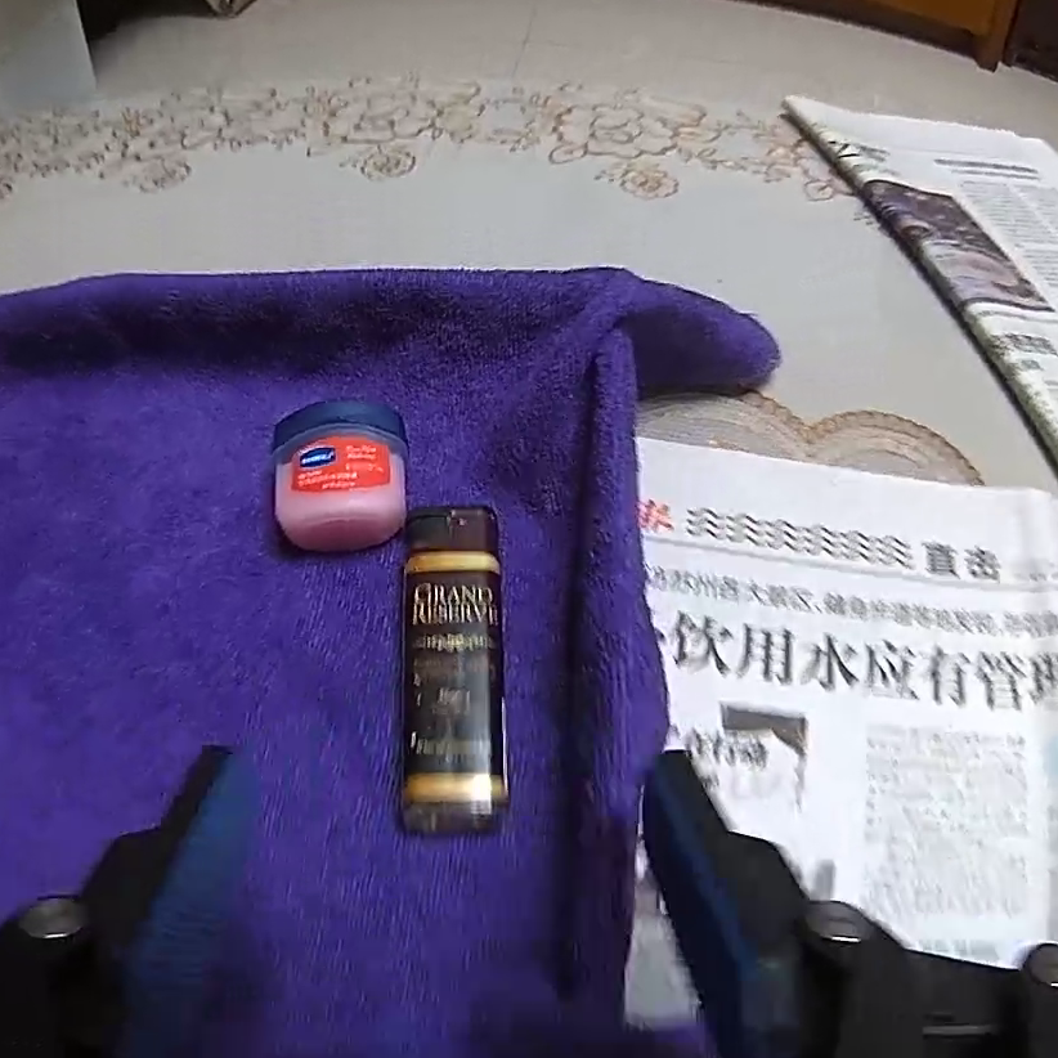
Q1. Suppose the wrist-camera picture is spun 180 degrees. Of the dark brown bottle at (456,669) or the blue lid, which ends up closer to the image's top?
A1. the dark brown bottle

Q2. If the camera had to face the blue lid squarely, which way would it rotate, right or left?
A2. left

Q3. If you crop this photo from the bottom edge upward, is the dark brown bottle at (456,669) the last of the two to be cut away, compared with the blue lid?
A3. no

